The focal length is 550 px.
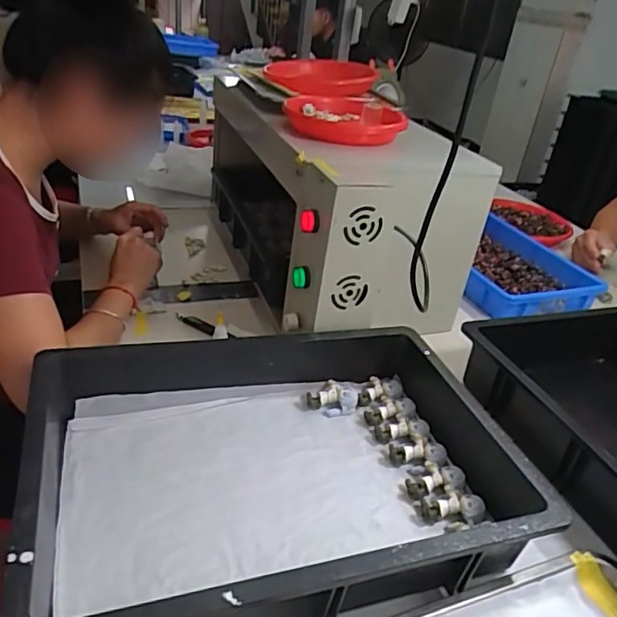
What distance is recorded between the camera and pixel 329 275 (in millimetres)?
665

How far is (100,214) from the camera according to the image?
0.950 meters

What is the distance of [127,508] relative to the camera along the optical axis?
1.712 ft

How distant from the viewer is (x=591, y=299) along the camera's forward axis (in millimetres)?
988

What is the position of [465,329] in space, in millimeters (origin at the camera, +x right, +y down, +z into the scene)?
(217, 29, 752)

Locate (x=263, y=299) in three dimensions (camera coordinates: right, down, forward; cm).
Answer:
(-7.4, -1.5, 91.1)

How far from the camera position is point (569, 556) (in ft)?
1.747

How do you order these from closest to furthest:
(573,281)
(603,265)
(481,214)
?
(481,214) → (573,281) → (603,265)

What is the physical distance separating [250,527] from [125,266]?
440 mm

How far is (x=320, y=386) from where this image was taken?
69.3 centimetres

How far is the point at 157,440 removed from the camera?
0.601m

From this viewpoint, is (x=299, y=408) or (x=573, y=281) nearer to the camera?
(x=299, y=408)

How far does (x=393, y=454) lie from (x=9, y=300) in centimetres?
46.3

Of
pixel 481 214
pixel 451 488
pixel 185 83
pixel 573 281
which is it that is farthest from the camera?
pixel 185 83

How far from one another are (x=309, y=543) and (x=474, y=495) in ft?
0.585

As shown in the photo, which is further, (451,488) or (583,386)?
(583,386)

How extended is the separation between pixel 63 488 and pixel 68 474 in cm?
1.5

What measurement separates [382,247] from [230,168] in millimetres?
657

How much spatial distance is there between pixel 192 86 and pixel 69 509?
6.725 ft

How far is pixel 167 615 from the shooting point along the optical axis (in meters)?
0.364

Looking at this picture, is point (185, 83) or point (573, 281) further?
point (185, 83)

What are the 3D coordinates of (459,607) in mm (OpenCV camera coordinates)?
(131, 261, 476)

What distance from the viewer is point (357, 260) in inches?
25.86
